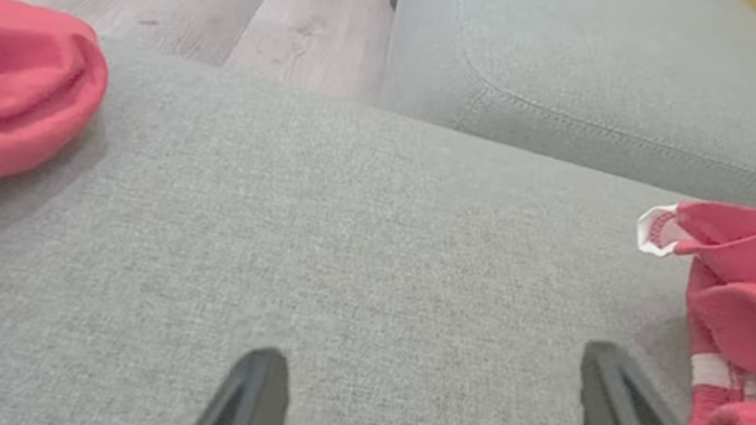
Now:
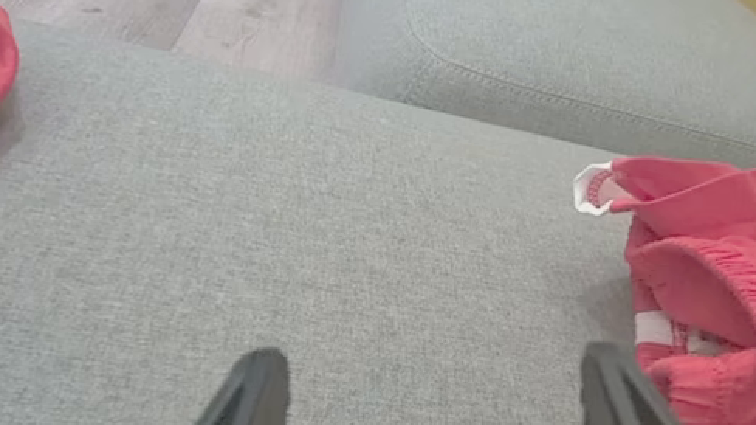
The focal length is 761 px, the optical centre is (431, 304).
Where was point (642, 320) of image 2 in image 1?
[699, 361]
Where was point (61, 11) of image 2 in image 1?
[119, 22]
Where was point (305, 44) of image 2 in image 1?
[353, 64]
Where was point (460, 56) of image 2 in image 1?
[514, 86]
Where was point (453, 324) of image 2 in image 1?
[515, 356]
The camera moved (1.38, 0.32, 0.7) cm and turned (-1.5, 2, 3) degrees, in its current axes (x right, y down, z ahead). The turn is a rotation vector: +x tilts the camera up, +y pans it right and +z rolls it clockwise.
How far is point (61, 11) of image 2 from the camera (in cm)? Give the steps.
In image 1: (119, 22)
Lens distortion: small
Without the rotation = (119, 22) rotated by (1.5, -2, -3) degrees = (69, 12)
Disparity in x = 69 - 61 = 8 px, too small to triangulate
Depth by eye: about 126.1 cm
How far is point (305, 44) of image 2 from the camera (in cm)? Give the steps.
In image 1: (353, 64)
Lens distortion: small
Without the rotation = (353, 64) rotated by (1.5, -2, -3) degrees = (312, 46)
Disparity in x = 312 - 305 = 7 px, too small to triangulate
Depth by eye: about 144.9 cm
